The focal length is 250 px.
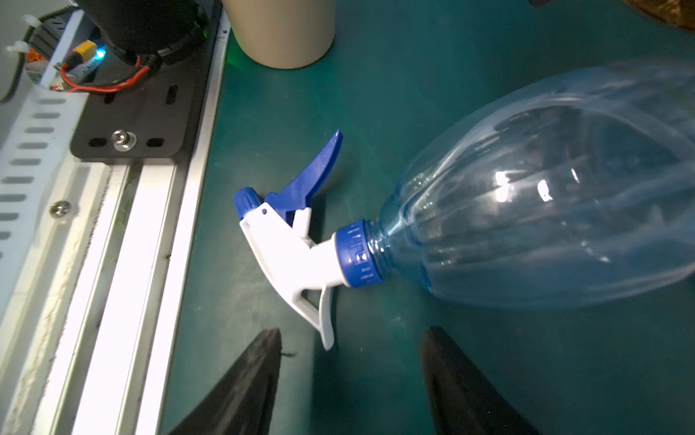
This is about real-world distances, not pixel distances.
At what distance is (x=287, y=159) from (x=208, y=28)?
0.118 meters

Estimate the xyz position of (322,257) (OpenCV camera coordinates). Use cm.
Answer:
(-1.3, 1.9, 12.7)

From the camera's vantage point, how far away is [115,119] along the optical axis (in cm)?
15.8

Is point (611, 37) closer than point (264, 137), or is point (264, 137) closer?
point (264, 137)

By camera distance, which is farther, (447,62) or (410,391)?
(447,62)

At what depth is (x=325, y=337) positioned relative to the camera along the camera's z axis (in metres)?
0.129

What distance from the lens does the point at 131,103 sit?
161 mm

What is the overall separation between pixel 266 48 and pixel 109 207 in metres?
0.144

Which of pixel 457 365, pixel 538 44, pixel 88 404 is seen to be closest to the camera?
pixel 457 365

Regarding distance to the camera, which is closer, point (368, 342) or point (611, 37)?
point (368, 342)

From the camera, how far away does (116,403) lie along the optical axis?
0.126m

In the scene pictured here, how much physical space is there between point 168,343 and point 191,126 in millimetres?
125

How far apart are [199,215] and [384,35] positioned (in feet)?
0.641

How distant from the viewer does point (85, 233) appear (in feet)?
0.490

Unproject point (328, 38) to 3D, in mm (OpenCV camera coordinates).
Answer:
(-15, -128, 184)

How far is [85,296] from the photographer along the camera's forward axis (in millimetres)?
140

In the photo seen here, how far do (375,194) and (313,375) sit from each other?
0.103 m

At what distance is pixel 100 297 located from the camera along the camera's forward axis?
14.0 centimetres

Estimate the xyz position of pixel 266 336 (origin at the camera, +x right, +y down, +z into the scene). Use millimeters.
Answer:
(-29, 40, 90)

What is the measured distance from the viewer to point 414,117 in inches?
7.13

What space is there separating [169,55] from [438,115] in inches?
7.69

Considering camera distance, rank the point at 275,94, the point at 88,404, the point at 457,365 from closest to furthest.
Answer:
the point at 457,365
the point at 88,404
the point at 275,94

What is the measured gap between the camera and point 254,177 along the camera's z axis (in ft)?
0.537
